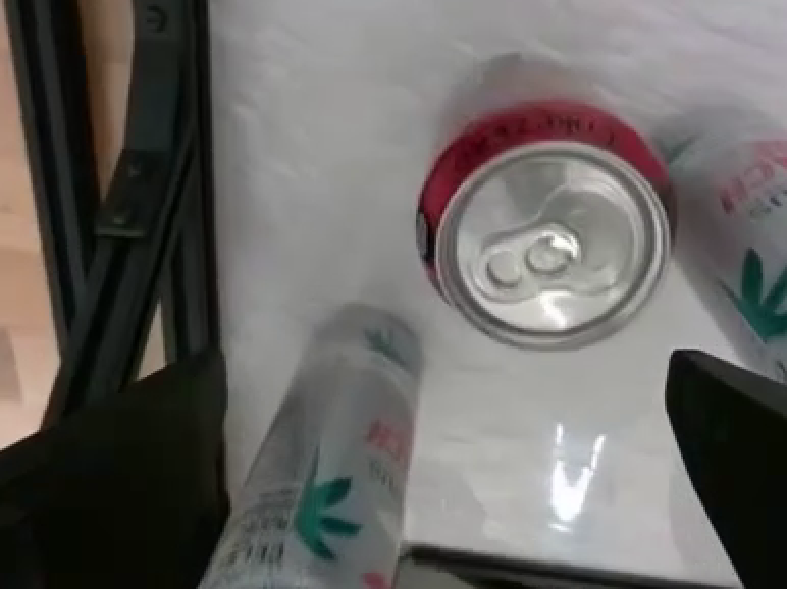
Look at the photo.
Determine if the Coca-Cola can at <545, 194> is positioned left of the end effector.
no
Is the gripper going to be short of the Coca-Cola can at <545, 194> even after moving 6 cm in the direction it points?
no
